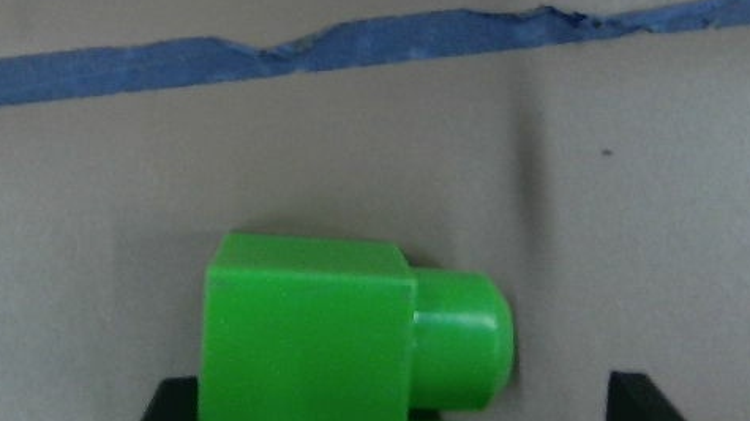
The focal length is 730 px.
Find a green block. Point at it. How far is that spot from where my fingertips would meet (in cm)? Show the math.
Where the fingertips would meet: at (401, 403), depth ≈ 16.0 cm
Green block: at (330, 338), depth ≈ 12.9 cm
Ahead = object depth - fingertip depth = 12.9 - 16.0 = -3.1 cm
Right of the fingertips ≈ -1.5 cm
Down from the fingertips ≈ -2.3 cm
Straight-line distance = sqrt(ahead^2 + right^2 + down^2) = sqrt((-3.1)^2 + (-1.5)^2 + (-2.3)^2) = 4.1 cm
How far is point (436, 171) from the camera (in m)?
0.161
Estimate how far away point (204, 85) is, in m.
0.157
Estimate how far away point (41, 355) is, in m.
0.159
